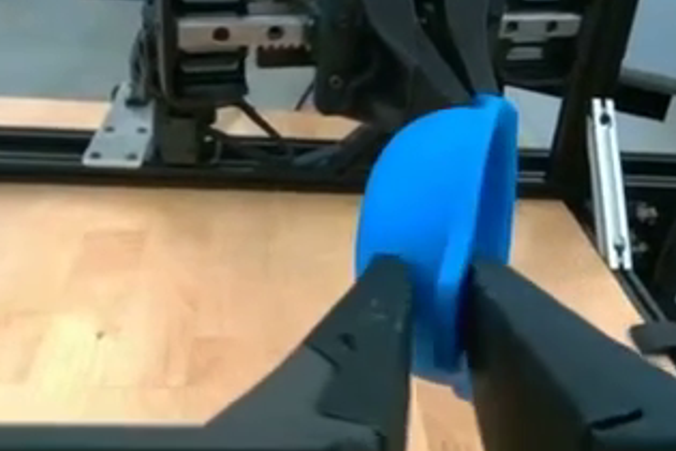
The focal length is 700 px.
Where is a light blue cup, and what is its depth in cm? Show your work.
Location: (438, 200)
Endpoints: (414, 372), (452, 108)
Apparent size = sqrt((452 - 414)**2 + (372 - 108)**2) = 267 px
Physical size ~ 4.4 cm
Distance = focal length * physical size / apparent size = 700 * 4.4 / 267 = 11.5 cm
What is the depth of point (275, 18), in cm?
25.7
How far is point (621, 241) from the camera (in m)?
0.58
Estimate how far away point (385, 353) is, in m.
0.07
